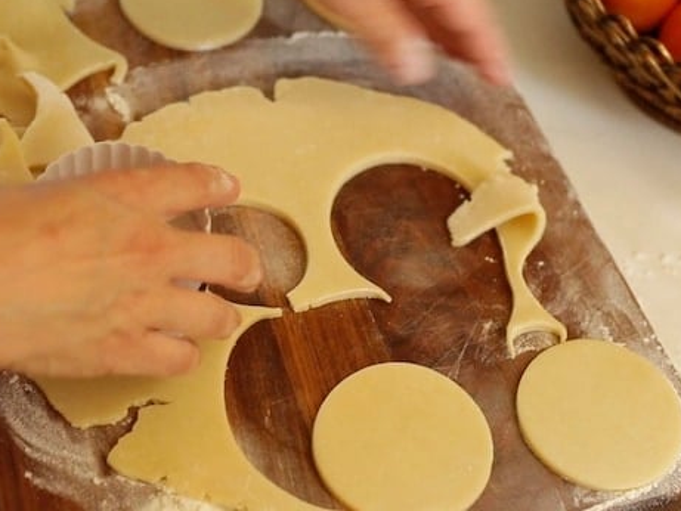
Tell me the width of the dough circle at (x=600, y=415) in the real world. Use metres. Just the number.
0.087
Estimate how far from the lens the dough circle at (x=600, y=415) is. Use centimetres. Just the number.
88.7
